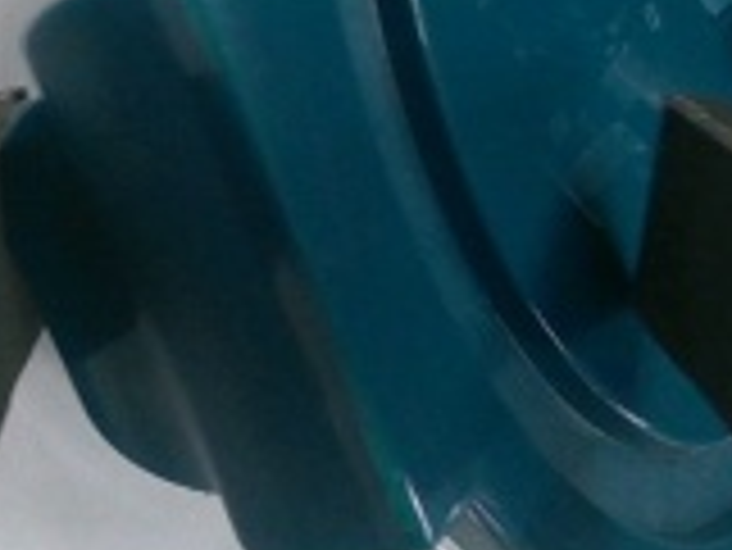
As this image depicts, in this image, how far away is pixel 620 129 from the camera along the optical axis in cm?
11.1

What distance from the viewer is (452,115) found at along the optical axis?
0.089 meters

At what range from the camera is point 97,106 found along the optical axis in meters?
0.083

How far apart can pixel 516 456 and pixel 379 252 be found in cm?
2.3

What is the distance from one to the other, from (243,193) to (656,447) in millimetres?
54

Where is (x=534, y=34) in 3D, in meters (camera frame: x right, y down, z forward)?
(0.017, -0.025, 0.100)

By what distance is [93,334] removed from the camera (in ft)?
0.323

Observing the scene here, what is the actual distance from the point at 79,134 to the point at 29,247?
1.3 centimetres

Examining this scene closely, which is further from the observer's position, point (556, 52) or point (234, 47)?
point (556, 52)

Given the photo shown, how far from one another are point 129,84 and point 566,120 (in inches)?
1.82

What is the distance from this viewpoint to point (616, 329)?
0.104 metres

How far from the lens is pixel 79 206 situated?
0.091 metres

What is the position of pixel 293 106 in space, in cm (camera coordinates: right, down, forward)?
(-0.6, -1.3, 7.7)

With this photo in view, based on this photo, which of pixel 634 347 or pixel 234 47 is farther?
pixel 634 347

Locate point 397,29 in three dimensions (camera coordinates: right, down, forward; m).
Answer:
(0.003, -0.022, 0.087)

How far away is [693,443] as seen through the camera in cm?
10.9

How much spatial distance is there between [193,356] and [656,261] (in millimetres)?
48

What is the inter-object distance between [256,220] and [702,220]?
44mm

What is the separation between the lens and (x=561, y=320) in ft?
0.318

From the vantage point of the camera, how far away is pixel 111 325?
0.097 m

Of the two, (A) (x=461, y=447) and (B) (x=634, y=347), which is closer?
(A) (x=461, y=447)
